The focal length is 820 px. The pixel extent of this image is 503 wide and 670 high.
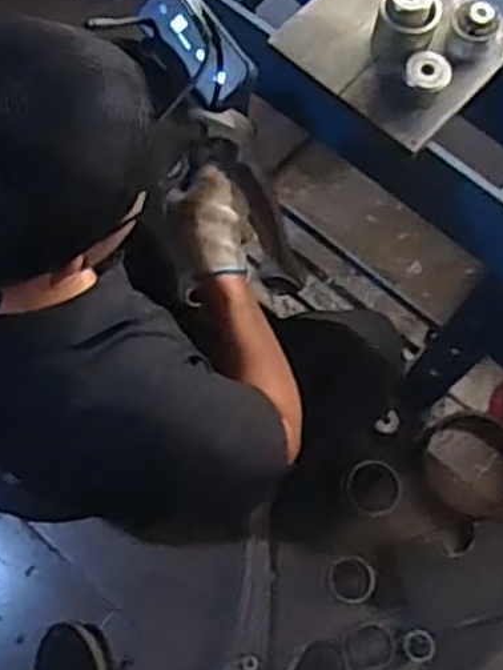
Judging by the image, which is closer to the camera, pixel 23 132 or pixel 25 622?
pixel 23 132

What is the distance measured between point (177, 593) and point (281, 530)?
19.4cm

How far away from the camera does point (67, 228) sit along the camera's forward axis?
559mm

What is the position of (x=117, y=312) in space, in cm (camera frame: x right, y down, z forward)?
(-11.9, -2.0, 72.7)

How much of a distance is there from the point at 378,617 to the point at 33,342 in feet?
2.59

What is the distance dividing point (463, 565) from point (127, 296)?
794mm

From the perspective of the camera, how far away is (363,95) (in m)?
0.82

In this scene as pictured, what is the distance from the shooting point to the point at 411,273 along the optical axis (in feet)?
4.80

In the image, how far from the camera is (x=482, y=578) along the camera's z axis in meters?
1.27

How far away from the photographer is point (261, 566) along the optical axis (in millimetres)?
1296

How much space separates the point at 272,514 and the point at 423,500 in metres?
0.24

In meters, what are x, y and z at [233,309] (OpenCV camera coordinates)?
(-0.018, -0.026, 0.836)

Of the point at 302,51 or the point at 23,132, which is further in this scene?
the point at 302,51

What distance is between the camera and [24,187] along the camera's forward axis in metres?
0.53

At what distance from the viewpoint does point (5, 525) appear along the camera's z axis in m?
1.31

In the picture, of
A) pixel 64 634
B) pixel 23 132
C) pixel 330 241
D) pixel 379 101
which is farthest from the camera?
pixel 330 241

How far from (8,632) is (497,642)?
0.74 metres

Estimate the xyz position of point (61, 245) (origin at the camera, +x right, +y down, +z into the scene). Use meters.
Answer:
(-0.132, -0.062, 0.566)

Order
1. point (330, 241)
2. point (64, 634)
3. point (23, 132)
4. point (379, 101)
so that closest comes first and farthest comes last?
point (23, 132) < point (379, 101) < point (64, 634) < point (330, 241)

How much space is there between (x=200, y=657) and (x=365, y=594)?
29.0cm

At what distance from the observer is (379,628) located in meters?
1.22

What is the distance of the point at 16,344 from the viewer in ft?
2.27

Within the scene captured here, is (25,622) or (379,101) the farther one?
(25,622)
